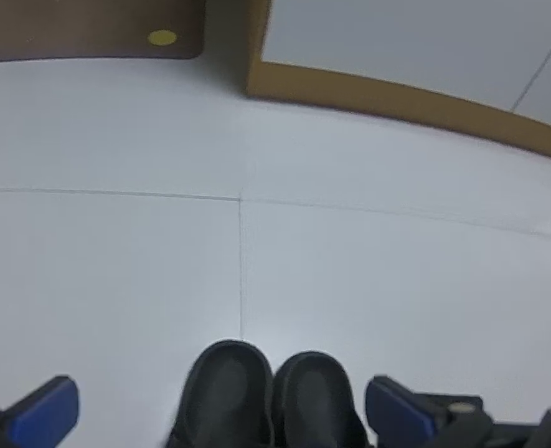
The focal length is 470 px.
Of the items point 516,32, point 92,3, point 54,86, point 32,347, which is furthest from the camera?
point 92,3

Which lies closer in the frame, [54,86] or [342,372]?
[342,372]

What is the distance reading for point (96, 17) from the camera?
870 millimetres

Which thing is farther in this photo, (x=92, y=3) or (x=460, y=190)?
(x=92, y=3)

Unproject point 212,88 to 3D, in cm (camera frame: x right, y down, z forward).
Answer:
(-10.8, -24.4, 79.8)

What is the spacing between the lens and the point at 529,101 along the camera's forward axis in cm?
79.1

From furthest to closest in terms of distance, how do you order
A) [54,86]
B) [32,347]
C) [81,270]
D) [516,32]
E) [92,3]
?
[92,3]
[54,86]
[516,32]
[81,270]
[32,347]

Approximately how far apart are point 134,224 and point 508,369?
0.598 meters

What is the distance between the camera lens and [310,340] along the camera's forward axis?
1.903 ft

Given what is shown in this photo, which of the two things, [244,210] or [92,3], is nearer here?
[244,210]

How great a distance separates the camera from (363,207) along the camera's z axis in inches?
28.32

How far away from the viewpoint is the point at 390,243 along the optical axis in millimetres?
691

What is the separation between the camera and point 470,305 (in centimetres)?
66.4

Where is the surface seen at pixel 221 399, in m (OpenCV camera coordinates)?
(-0.057, 0.193, 0.482)

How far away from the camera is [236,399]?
48.6 centimetres

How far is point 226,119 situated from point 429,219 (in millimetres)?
374

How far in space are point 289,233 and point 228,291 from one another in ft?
0.422

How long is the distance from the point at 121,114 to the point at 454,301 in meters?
0.610

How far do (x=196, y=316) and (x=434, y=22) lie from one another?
0.572m

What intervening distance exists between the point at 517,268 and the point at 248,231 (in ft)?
1.559

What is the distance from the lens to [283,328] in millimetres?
582

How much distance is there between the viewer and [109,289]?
0.559 meters

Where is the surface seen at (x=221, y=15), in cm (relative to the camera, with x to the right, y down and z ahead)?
(-10.6, -46.2, 94.0)
